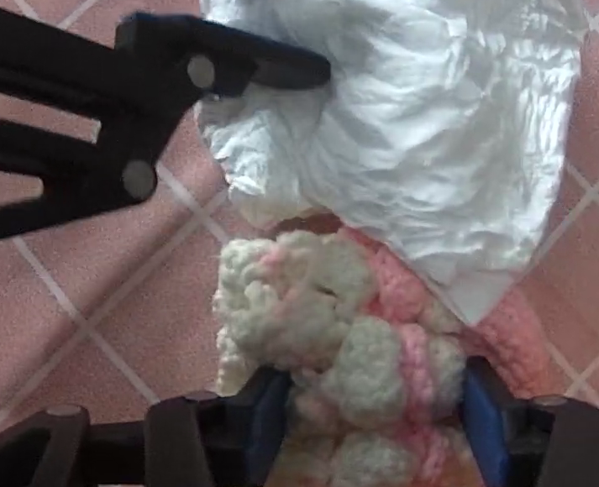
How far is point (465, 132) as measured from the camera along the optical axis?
0.453 feet

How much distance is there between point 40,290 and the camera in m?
0.168

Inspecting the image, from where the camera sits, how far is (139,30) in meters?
0.115

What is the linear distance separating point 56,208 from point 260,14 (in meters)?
0.076

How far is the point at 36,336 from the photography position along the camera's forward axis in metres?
0.167

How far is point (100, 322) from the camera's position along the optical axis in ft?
0.554

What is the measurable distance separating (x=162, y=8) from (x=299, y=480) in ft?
0.445

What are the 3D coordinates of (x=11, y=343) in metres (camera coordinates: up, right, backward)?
(-0.029, -0.083, -0.166)

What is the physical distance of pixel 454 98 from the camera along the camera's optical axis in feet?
0.456

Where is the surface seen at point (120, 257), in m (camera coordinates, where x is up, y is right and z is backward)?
(-0.004, -0.050, -0.170)

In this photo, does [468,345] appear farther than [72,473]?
Yes

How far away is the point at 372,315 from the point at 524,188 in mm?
45

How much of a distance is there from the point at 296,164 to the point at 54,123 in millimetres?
77

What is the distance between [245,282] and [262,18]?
0.068 metres

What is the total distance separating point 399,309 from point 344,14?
0.071 m

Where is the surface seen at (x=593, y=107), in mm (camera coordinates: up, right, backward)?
(43, 92, -179)

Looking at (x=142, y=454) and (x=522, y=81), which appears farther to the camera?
(x=522, y=81)

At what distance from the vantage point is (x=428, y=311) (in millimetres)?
128

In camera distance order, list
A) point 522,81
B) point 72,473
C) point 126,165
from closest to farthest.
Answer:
point 72,473 < point 126,165 < point 522,81

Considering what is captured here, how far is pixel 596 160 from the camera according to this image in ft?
0.584

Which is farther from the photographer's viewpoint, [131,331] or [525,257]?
[131,331]

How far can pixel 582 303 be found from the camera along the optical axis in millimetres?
174

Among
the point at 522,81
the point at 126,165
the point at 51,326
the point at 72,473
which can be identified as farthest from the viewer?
the point at 51,326
